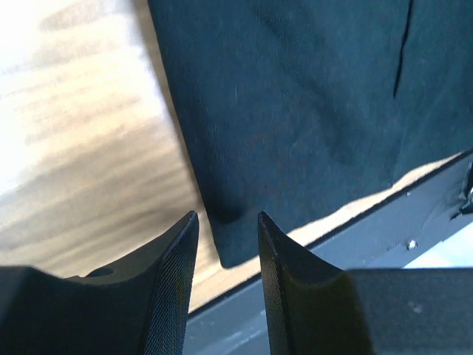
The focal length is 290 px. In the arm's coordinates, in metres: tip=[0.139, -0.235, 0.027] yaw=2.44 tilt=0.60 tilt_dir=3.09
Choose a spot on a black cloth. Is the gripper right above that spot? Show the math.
Black cloth: pixel (311, 101)
Where the gripper would land: (217, 206)
Error right in the image ~ 0.058 m
Error up in the image ~ 0.049 m
Image right, in the arm's axes = (cos(yaw), sin(yaw)) = (cos(2.44), sin(2.44)) = (-0.764, 0.645)
Image up, in the arm's axes = (-sin(yaw), cos(yaw)) = (-0.645, -0.764)
Move = error right * image right + error up * image up = 0.058 * (-0.764, 0.645) + 0.049 * (-0.645, -0.764) = (-0.076, 0.000) m
New position = tip + move = (0.139, -0.235) + (-0.076, 0.000) = (0.063, -0.235) m
Length of the move = sqrt((-0.076)**2 + 0.000**2) = 0.076 m
Lined up (within 0.02 m)? 0.076 >= 0.02, so no
